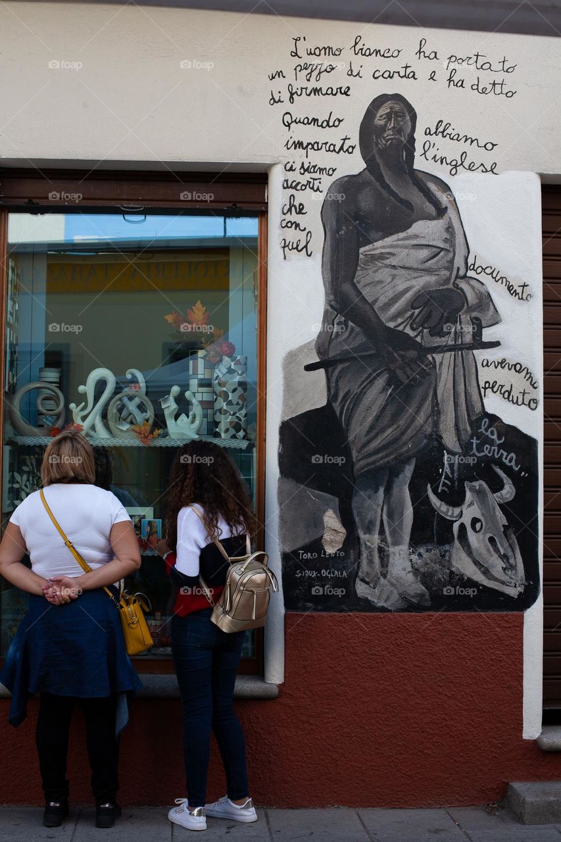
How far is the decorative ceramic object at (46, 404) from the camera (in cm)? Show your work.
Edge pixels: (47, 367), (45, 424)
Real size ≈ 34.1 cm
Size in the image = sqrt((47 - 45)^2 + (424 - 367)^2) = 57 px
Focal length ≈ 820 px
Distance = focal length * real size / size in the image = 820 * 34.1 / 57 = 490.6 cm
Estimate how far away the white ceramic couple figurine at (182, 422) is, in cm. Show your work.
Edge pixels: (176, 385), (176, 440)
Real size ≈ 33.1 cm
Size in the image = 440 - 385 = 55 px
Distance = focal length * real size / size in the image = 820 * 33.1 / 55 = 493.5 cm
